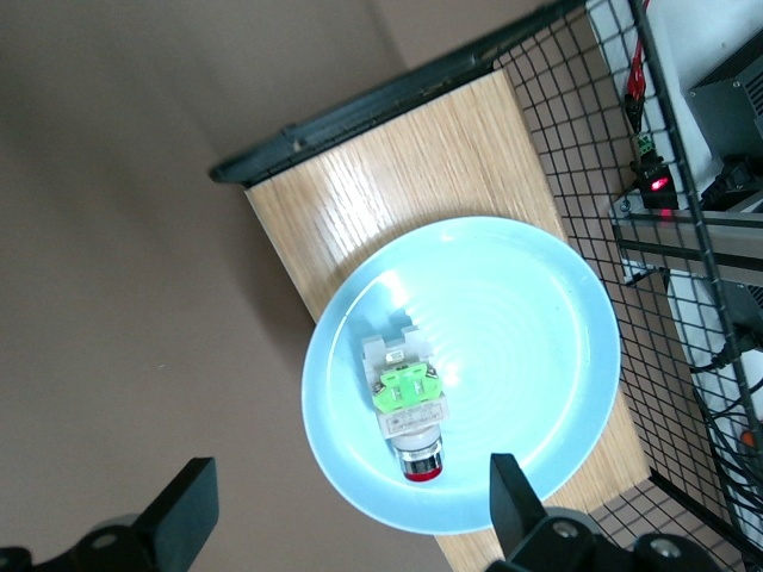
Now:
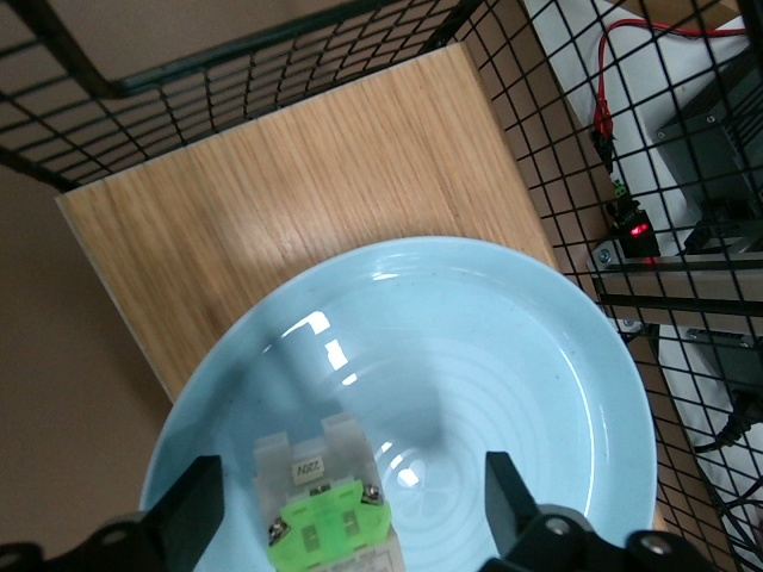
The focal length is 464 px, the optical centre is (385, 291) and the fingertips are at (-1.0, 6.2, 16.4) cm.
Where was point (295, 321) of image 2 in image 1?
[386, 269]
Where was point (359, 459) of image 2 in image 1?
[424, 352]
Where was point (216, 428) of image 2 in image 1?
[340, 331]
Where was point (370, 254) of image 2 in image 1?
[434, 228]
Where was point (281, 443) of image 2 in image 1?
[379, 341]
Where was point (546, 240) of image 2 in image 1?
[557, 211]
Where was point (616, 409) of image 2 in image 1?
[597, 332]
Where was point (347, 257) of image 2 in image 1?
[419, 231]
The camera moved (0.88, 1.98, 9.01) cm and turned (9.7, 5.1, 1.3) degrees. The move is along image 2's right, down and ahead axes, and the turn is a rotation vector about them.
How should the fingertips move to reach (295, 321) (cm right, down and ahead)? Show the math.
Match in image 1: (386, 269)
Lens distortion: small
Without the rotation = (386, 269) rotated by (-9.7, -5.1, -1.3) degrees = (345, 348)
Disparity in x = 345 - 295 = 50 px
Pixels from centre = 345 - 385 = -40 px
Depth = (focal length * move right - pixels from centre * move ahead) / disparity = (464 * 0.88 - (-40) * 9.01) / 50 = (408.32 - (-360.4)) / 50 = 768.72 / 50 = 15.4 cm
Right of the camera = (x - centre x) * depth / focal length = (295 - 385) * 15.4 / 464 = -3.0 cm
Down from the camera = (y - centre y) * depth / focal length = (321 - 291) * 15.4 / 464 = 1.0 cm
From the fingertips = (right, down, depth) - fingertips = (-3.0, 1.0, 15.4) - (-1.0, 6.2, 16.4) = (-2.0, -5.2, -1.0) cm
Would the fingertips close on that exact spot? no
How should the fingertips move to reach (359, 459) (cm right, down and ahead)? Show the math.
Match in image 1: (424, 352)
Lens distortion: small
Without the rotation = (424, 352) rotated by (-9.7, -5.1, -1.3) degrees = (386, 434)
Disparity in x = 386 - 359 = 27 px
Pixels from centre = 386 - 385 = 1 px
Depth = (focal length * move right - pixels from centre * move ahead) / disparity = (464 * 0.88 - 1 * 9.01) / 27 = (408.32 - 9.01) / 27 = 399.31 / 27 = 14.8 cm
Right of the camera = (x - centre x) * depth / focal length = (359 - 385) * 14.8 / 464 = -0.8 cm
Down from the camera = (y - centre y) * depth / focal length = (459 - 291) * 14.8 / 464 = 5.4 cm
From the fingertips = (right, down, depth) - fingertips = (-0.8, 5.4, 14.8) - (-1.0, 6.2, 16.4) = (0.2, -0.8, -1.6) cm
Would the fingertips close on that exact spot? yes
